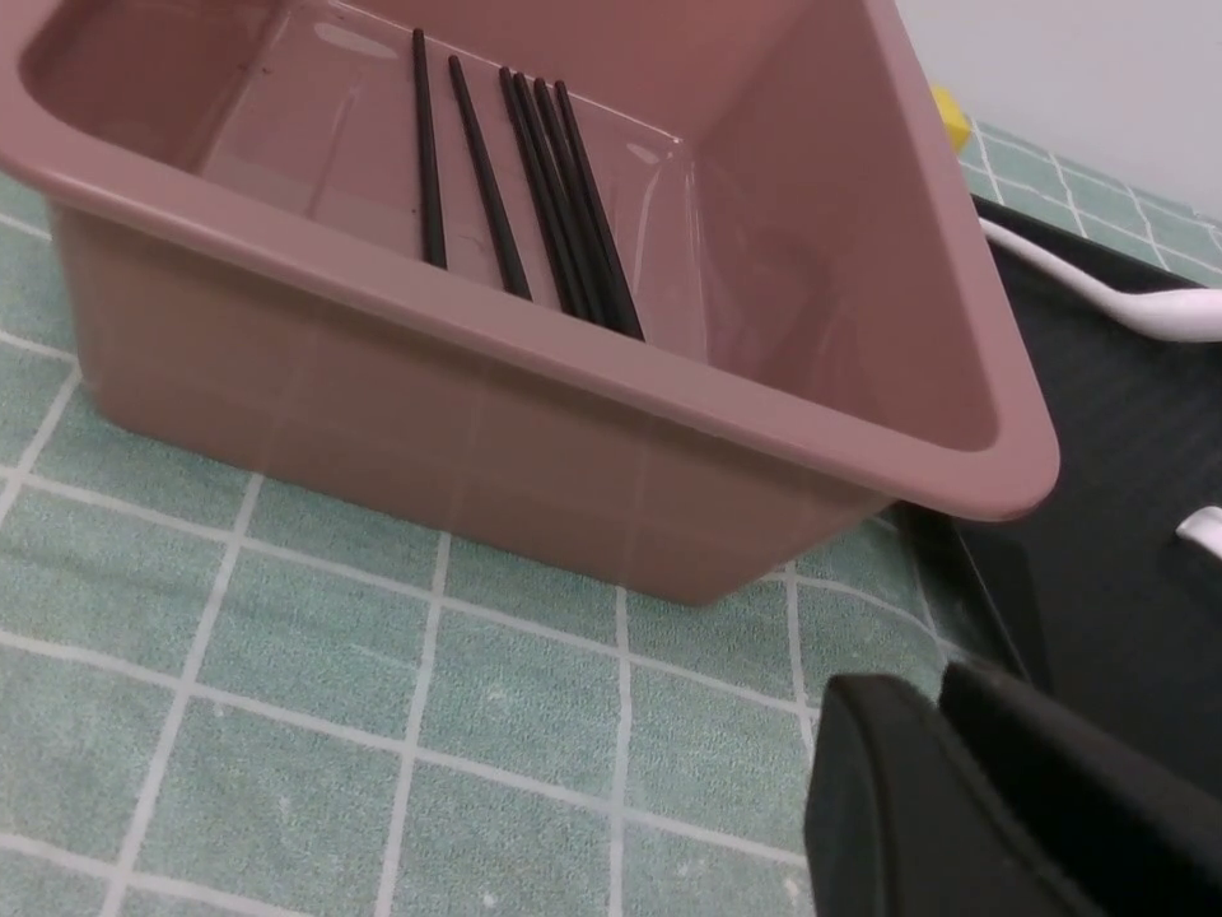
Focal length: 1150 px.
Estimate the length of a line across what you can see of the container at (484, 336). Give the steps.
Real size ≈ 20.9 cm
Edge pixels: (70, 301), (1007, 301)
Size in pixels = 1007 - 70 = 937 px
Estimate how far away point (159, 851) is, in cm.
21.0
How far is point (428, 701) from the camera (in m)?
0.249
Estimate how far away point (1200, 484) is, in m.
0.423
